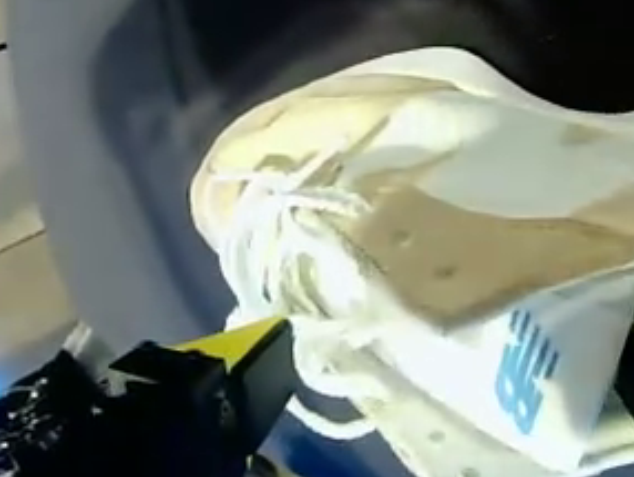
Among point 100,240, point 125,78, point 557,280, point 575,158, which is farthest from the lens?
point 100,240

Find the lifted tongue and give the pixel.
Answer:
[508, 347]

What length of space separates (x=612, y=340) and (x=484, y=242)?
33mm

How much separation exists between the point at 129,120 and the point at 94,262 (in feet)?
0.945

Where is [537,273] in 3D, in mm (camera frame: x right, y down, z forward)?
(36, 7, 73)

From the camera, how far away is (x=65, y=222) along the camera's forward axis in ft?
2.000

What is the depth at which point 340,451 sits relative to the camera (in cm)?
37.4

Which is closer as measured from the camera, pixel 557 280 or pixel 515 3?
pixel 557 280

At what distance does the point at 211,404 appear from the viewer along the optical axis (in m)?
0.084

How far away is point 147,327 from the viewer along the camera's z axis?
528 mm

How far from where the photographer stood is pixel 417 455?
10.9 cm

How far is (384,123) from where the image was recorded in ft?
0.466

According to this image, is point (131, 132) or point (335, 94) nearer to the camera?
point (335, 94)

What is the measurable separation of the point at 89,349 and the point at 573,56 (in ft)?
4.789

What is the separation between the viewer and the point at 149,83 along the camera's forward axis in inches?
12.53

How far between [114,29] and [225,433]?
34.7 cm

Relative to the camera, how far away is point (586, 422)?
7.9 centimetres

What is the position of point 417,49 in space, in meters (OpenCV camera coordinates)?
(0.038, -0.075, 0.173)
